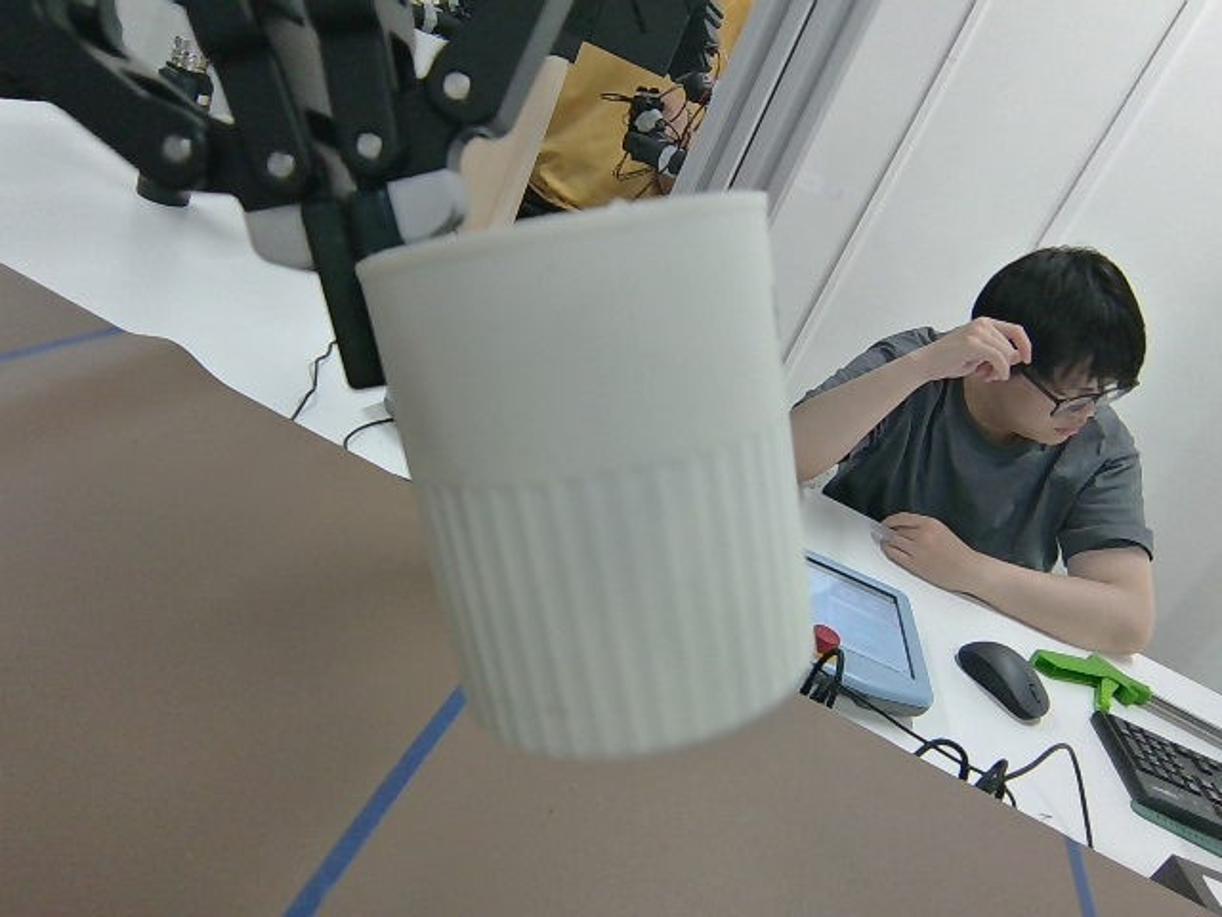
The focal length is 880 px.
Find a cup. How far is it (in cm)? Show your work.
Location: (583, 362)
Opposite edges: (557, 216), (648, 751)
Span in pixels = sqrt((648 - 557)**2 + (751 - 216)**2) = 543 px
Actual span ~ 8.0 cm
Distance = focal length * actual span / span in pixels = 880 * 8.0 / 543 = 13.0 cm
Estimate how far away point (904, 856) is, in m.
0.525
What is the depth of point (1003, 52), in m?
2.120
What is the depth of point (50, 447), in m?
0.542
